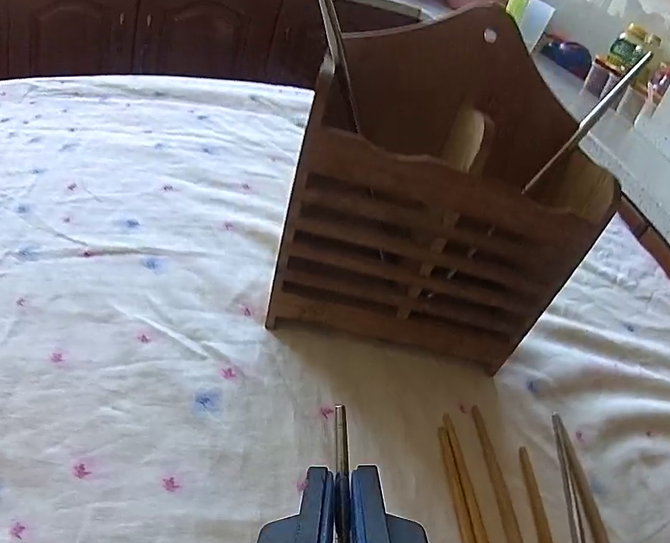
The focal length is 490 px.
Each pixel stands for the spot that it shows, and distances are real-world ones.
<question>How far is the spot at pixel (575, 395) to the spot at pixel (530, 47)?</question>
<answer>around 1188 millimetres</answer>
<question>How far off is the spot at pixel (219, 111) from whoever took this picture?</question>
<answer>around 450 millimetres</answer>
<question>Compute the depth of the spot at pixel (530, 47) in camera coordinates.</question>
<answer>around 1169 millimetres</answer>
